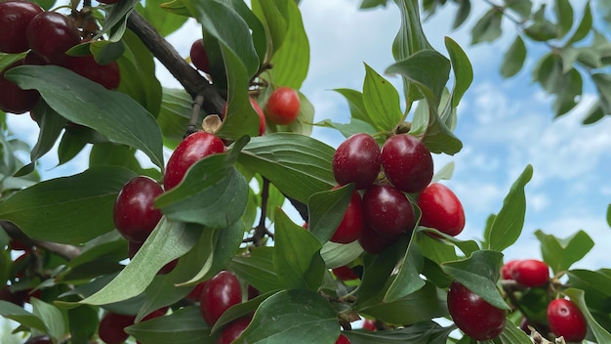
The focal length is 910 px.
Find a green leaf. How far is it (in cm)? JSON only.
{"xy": [97, 107], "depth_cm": 26.6}
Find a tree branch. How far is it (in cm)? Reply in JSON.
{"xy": [176, 64], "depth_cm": 31.2}
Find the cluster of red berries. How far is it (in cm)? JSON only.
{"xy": [390, 192], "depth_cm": 26.5}
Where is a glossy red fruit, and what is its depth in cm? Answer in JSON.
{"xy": [138, 208], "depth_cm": 25.5}
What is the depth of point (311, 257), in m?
0.26
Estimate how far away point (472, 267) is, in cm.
25.4
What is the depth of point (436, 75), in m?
0.24
